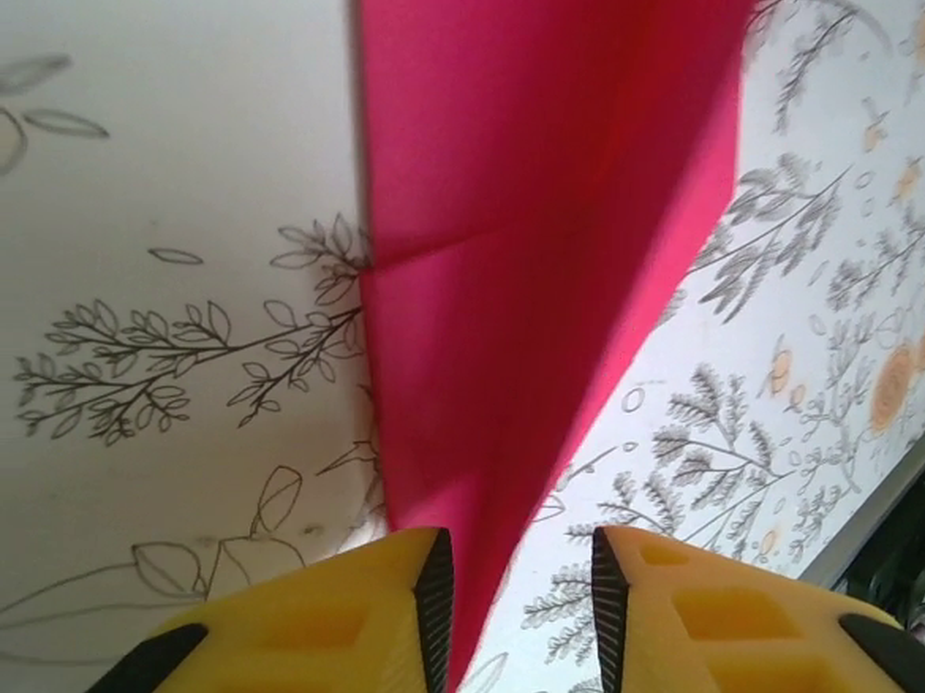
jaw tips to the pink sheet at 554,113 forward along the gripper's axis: 39 mm
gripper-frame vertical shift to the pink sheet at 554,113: Up 59 mm
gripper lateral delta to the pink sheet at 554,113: Right 5 mm
